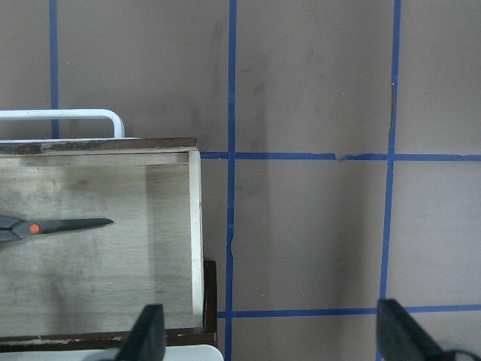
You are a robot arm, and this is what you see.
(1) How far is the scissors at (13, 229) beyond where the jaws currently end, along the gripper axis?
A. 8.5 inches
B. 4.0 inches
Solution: A
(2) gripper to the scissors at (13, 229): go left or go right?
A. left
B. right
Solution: A
